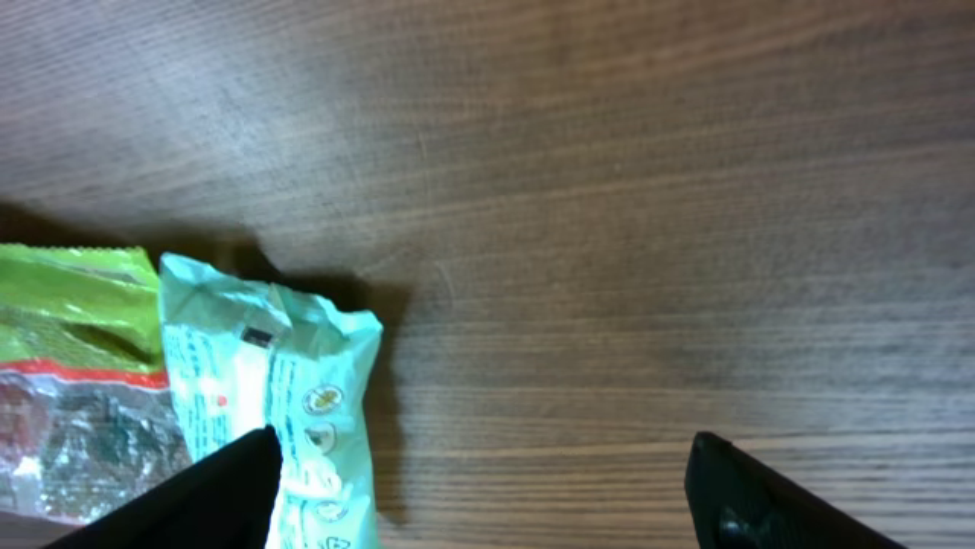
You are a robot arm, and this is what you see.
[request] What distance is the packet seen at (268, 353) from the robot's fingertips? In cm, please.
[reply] ~9.2 cm
